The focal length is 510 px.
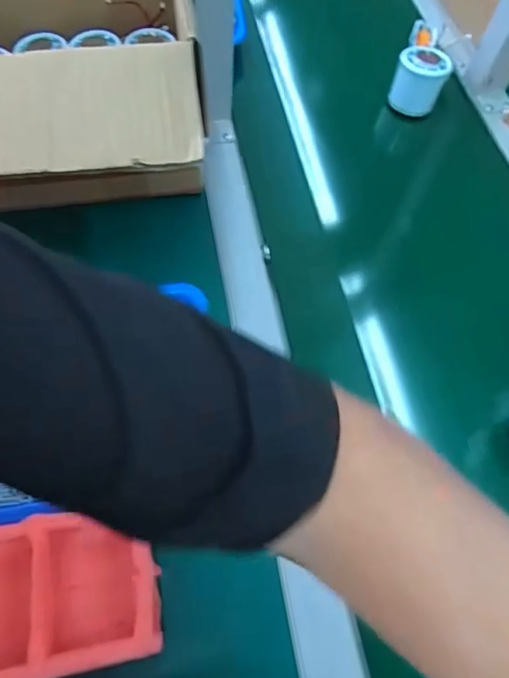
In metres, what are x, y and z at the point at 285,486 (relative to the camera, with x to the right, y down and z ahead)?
(0.009, 0.044, 0.158)

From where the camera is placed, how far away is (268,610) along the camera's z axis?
36.3 centimetres

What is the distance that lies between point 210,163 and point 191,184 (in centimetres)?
10.2

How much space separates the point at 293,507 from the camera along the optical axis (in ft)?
0.529

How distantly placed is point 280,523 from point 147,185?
1.364ft

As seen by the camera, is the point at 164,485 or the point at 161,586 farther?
the point at 161,586

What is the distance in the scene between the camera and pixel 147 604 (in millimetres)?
333

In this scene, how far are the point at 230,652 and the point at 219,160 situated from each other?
0.480 metres

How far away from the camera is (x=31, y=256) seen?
15.3 cm

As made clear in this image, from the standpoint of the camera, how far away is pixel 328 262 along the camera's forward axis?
1.216 m

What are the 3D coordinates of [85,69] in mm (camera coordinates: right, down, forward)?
(-134, -213, 378)

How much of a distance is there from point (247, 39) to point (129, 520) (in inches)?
24.00

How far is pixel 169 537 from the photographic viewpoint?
0.552 feet

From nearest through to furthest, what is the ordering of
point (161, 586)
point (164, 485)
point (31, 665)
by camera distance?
point (164, 485), point (31, 665), point (161, 586)

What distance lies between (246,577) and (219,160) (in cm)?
43.7

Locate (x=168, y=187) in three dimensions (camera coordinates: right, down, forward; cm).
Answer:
(-8.9, -15.6, 50.3)

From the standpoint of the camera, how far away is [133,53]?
0.364 meters

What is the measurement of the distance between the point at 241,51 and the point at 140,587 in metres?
0.599

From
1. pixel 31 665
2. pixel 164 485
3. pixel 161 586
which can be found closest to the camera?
pixel 164 485

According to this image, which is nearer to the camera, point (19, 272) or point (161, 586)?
point (19, 272)

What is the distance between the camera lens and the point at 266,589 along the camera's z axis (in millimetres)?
368

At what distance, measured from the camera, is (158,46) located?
1.185ft

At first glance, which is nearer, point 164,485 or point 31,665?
point 164,485
